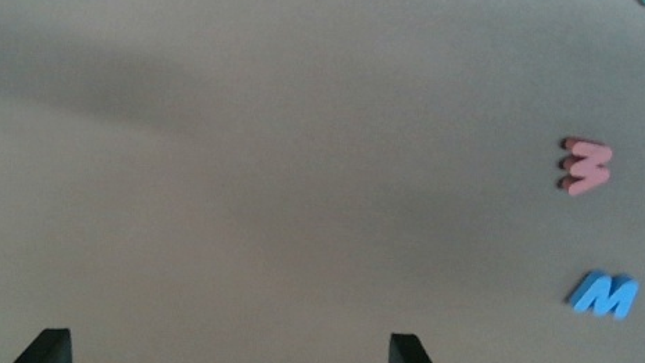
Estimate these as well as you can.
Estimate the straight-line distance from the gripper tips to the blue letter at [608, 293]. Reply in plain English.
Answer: The fingertips are 31.2 cm from the blue letter at [608, 293].
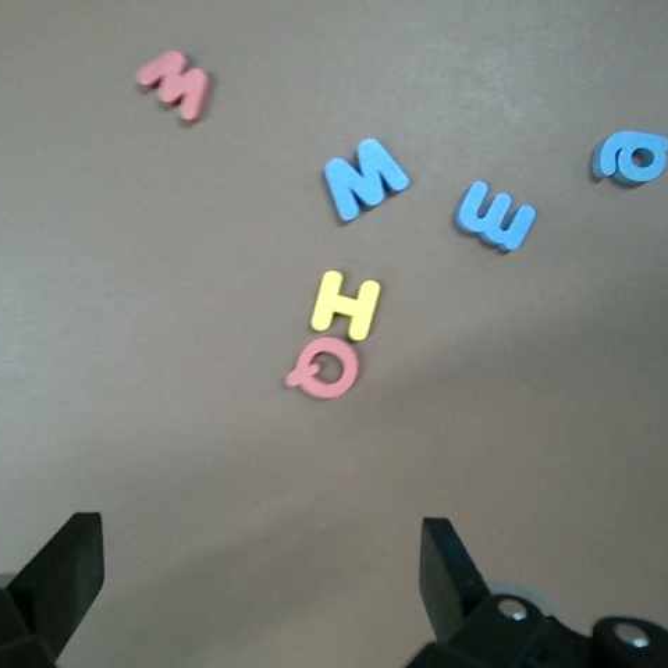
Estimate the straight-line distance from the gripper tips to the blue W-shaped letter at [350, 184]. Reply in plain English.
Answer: The fingertips are 18.4 cm from the blue W-shaped letter at [350, 184].
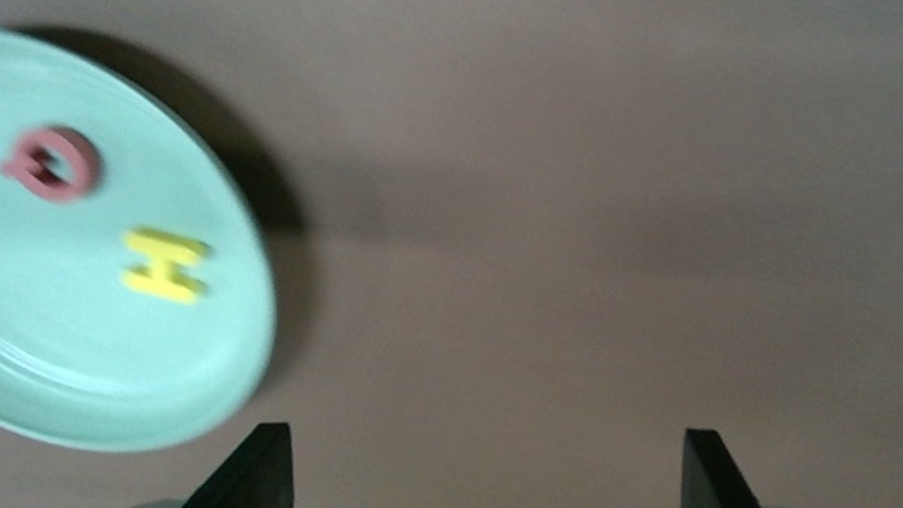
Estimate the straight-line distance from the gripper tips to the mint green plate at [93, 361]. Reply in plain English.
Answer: The fingertips are 25.6 cm from the mint green plate.
